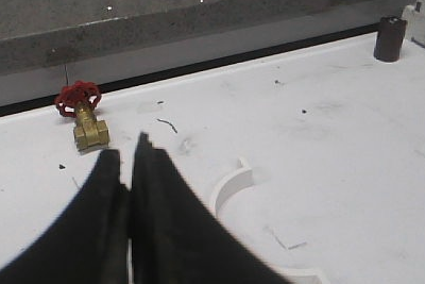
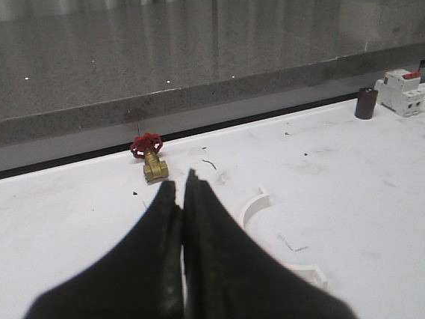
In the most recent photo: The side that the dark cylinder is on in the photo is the right.
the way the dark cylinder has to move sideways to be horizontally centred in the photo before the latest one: left.
